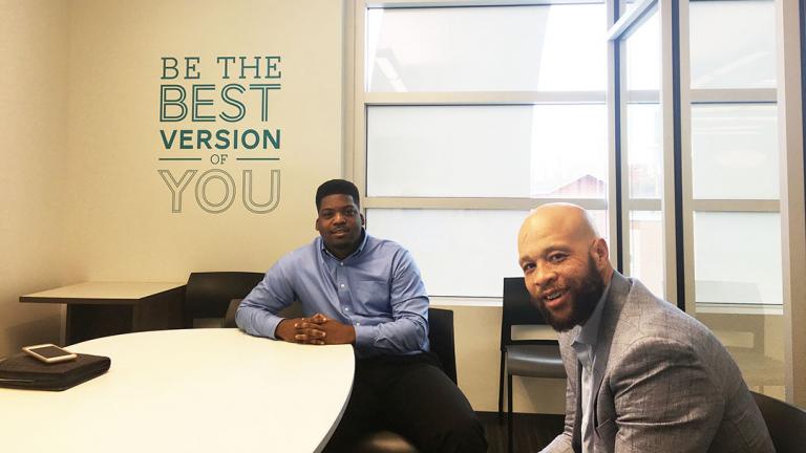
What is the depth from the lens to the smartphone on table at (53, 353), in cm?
136.1
